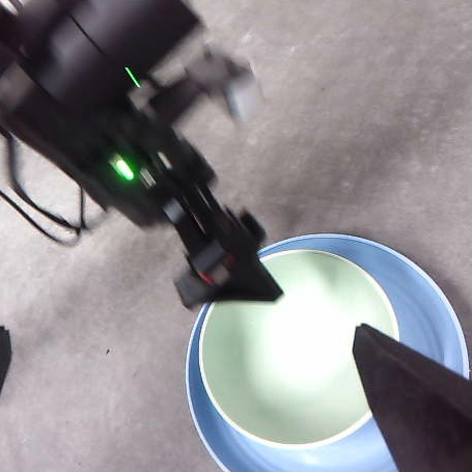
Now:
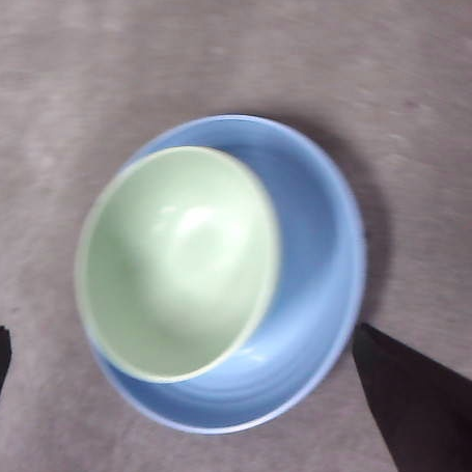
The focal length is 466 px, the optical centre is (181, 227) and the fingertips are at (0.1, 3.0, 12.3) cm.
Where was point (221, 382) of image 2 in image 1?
[282, 463]
